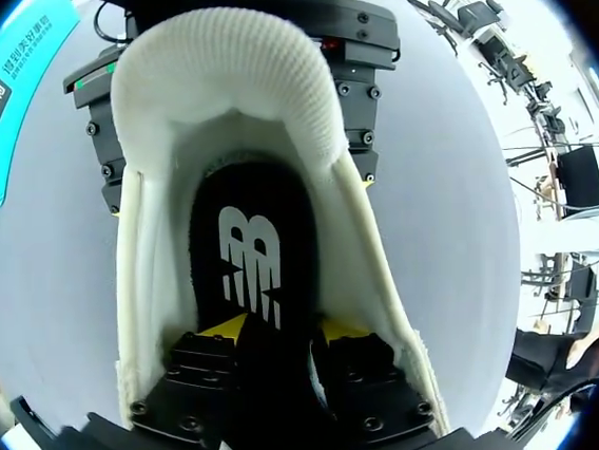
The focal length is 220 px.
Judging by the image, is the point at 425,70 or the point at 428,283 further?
the point at 425,70

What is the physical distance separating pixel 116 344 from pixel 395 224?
0.765ft

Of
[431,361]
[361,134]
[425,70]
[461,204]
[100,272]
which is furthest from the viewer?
[425,70]

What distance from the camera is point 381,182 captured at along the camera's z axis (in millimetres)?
160

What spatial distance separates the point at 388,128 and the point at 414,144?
0.03 meters

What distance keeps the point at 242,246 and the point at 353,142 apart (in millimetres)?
65

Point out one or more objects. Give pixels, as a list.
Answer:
- black insole (253,236)
- shoe (143,289)

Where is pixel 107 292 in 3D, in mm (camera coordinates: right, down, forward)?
(-137, 47, 110)

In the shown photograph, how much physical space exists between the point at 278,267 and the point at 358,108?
75 millimetres

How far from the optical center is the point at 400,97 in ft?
0.59

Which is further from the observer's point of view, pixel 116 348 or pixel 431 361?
pixel 431 361

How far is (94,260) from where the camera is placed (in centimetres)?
10.9

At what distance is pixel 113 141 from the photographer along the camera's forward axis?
0.06 metres

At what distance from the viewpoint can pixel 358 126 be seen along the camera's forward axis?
0.08 meters

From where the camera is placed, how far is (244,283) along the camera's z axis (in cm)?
9.8

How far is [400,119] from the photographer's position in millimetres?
174

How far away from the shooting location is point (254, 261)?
0.310ft

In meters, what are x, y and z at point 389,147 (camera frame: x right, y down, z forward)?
(0.075, -0.064, 0.166)
